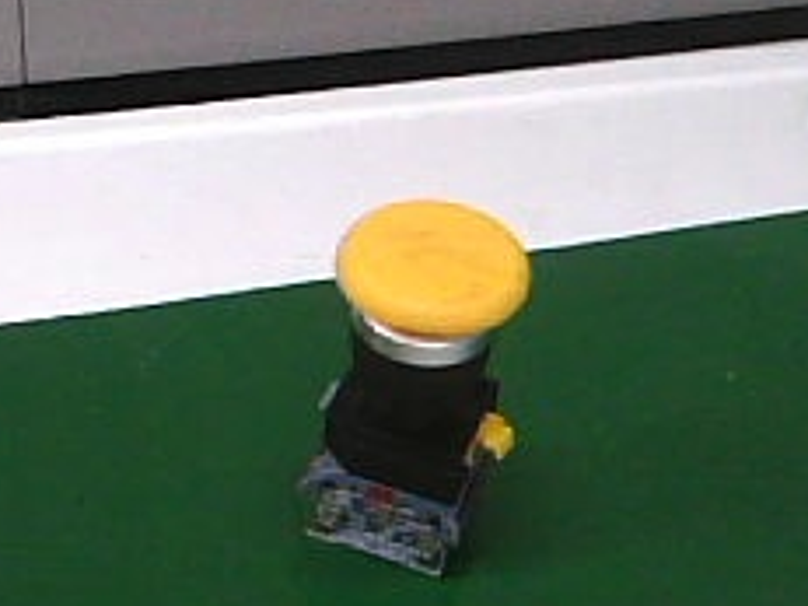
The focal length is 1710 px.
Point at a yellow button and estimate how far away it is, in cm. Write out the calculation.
Pixel: (428, 267)
Opposite edges: (337, 269), (529, 269)
Apparent span = 529 − 337 = 192 px
Actual span ≈ 3.6 cm
Distance = focal length × actual span / apparent span = 1710 × 3.6 / 192 = 32.1 cm
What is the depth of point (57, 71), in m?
0.596
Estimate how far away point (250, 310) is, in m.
0.430
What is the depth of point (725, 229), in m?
0.456
